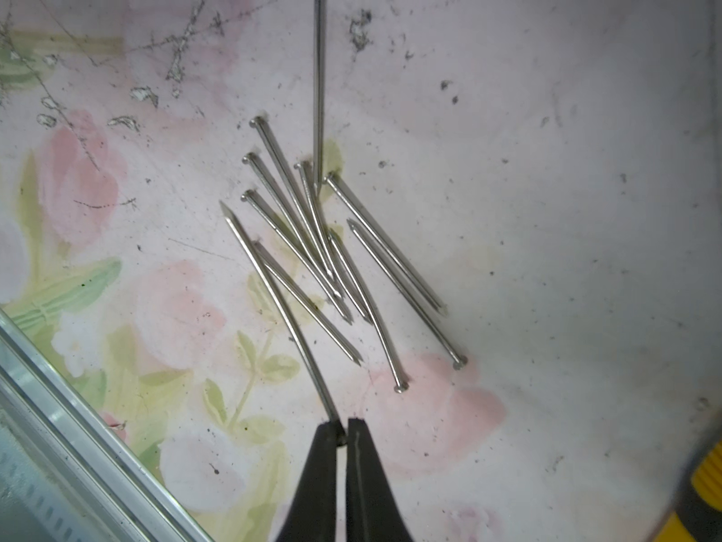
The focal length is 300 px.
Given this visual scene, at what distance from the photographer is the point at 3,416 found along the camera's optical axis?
0.704ft

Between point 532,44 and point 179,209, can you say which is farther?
point 179,209

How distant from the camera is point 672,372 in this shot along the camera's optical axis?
0.120 meters

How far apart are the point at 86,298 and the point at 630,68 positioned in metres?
0.282

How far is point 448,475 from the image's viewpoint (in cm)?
14.8

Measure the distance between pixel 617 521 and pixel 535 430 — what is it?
0.151ft

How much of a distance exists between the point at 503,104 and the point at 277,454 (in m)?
0.189

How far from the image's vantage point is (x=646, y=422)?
125 mm

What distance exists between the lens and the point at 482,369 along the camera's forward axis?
13.4 cm

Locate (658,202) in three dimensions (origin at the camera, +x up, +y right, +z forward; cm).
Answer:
(2.2, 10.0, 11.0)

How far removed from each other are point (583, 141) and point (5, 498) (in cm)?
45.5

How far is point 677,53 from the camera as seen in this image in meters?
0.101

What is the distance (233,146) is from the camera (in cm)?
13.8

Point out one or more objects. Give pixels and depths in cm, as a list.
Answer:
- desktop (566, 188): 11.5 cm
- nails (330, 263): 13.9 cm

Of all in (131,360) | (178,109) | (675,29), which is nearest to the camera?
(675,29)

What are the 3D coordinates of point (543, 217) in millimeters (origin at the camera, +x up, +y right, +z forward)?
(19, 67, 118)

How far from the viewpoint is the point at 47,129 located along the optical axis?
160 millimetres

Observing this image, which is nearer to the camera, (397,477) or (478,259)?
(478,259)
